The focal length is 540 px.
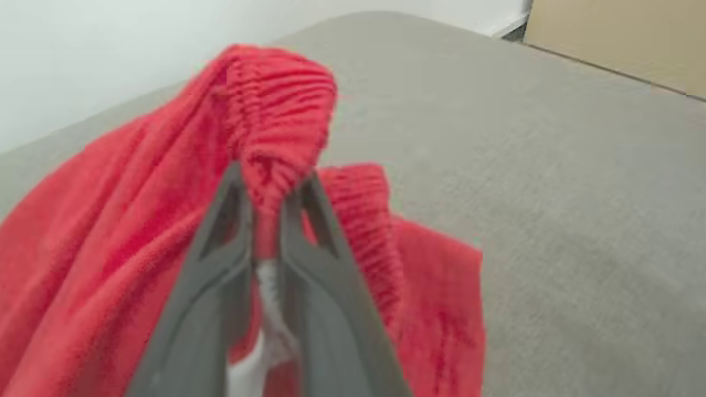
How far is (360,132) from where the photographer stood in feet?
1.206

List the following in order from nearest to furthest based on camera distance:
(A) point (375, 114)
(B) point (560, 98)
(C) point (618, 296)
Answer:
(C) point (618, 296) → (A) point (375, 114) → (B) point (560, 98)

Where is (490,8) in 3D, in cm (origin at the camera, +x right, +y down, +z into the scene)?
(28.5, -40.1, 116.1)

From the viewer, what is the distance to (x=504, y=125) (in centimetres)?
40.6

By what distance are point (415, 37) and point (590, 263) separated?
0.309 m

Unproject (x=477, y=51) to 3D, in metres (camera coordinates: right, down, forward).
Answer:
(0.116, -0.139, 0.522)

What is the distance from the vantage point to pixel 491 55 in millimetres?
515

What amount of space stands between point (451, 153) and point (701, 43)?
3.262 ft

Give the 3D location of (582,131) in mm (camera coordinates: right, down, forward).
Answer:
(165, -50, 417)

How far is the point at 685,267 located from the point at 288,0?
551mm

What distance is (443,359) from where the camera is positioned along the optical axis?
22.8 centimetres

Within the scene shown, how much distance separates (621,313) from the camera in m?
0.281

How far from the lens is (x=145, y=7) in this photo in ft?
1.749

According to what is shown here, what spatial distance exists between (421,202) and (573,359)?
108 mm

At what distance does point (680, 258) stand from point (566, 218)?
59 millimetres

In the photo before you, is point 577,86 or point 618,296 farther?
point 577,86

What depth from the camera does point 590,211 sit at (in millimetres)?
340

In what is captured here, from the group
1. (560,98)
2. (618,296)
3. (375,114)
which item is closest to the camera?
(618,296)

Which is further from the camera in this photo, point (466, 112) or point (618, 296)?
point (466, 112)

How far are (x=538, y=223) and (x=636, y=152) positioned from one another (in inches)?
5.29

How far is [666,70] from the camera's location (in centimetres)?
120.1

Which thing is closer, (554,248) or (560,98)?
(554,248)

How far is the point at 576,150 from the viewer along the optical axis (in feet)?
1.283
